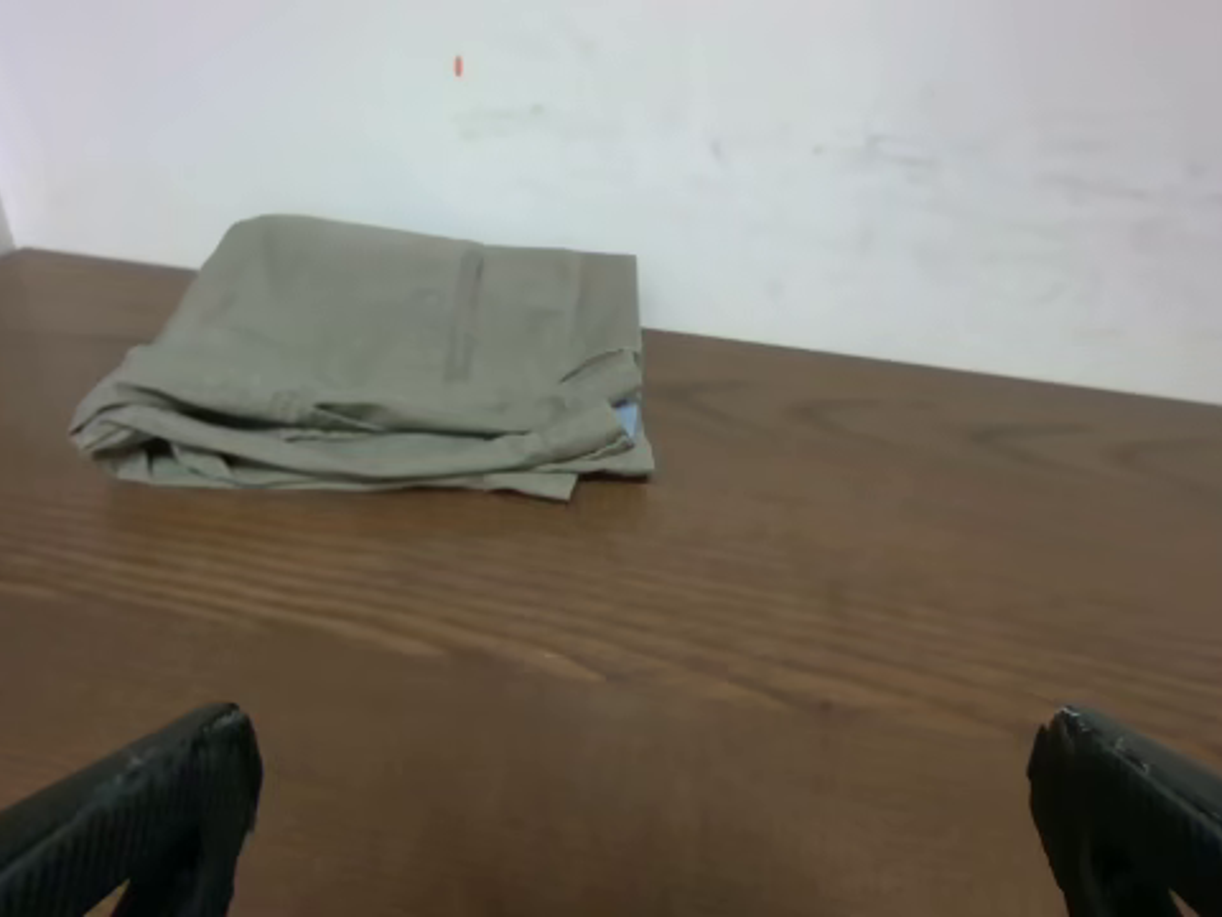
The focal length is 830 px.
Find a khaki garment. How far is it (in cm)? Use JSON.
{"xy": [372, 357], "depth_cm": 48.3}
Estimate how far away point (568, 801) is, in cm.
27.7
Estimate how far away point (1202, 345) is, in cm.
58.7
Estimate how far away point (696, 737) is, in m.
0.30
